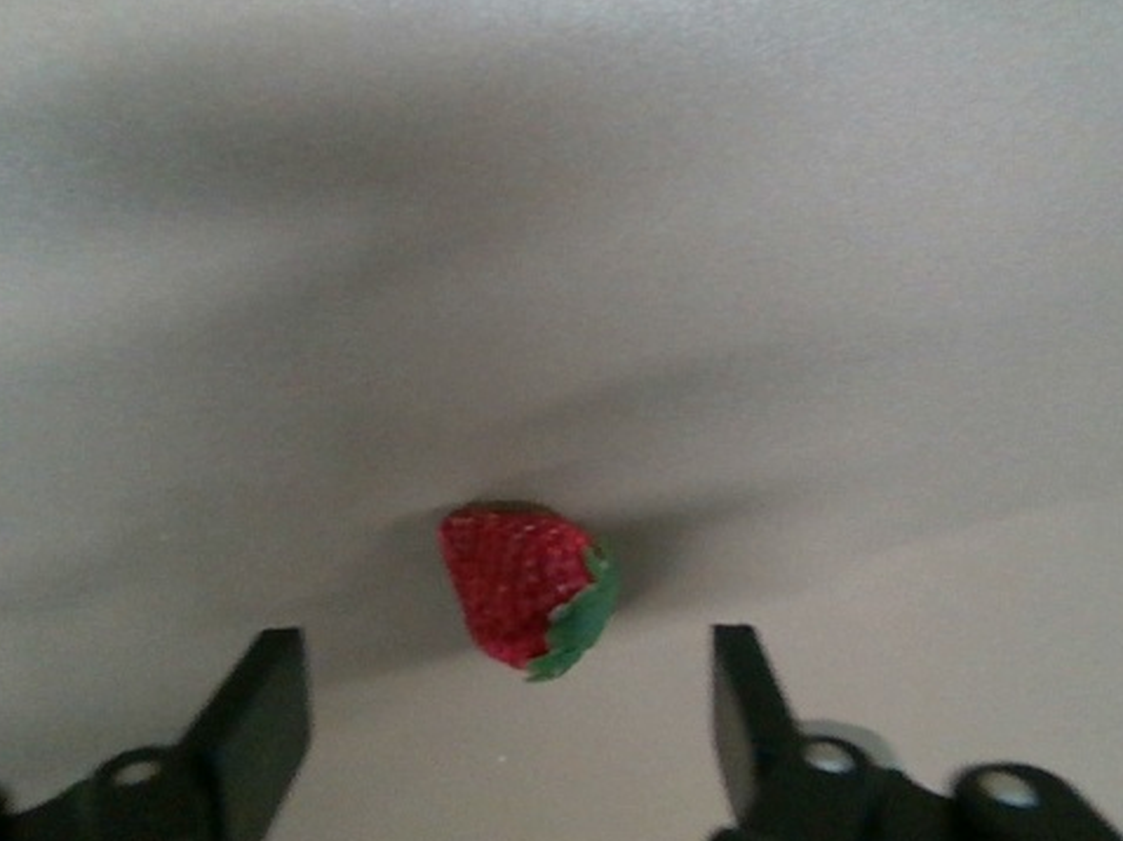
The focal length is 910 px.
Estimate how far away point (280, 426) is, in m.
0.18
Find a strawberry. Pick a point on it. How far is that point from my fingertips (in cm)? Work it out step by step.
Where the fingertips would meet: pixel (509, 663), depth ≈ 16.4 cm
Strawberry: pixel (534, 586), depth ≈ 17.0 cm
Ahead = object depth - fingertip depth = 17.0 - 16.4 = 0.6 cm
Right of the fingertips ≈ 0.4 cm
Down from the fingertips ≈ -1.2 cm
Distance = sqrt(ahead^2 + right^2 + down^2) = sqrt(0.6^2 + 0.4^2 + (-1.2)^2) = 1.4 cm
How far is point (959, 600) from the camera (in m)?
0.20
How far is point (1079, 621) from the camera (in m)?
0.21
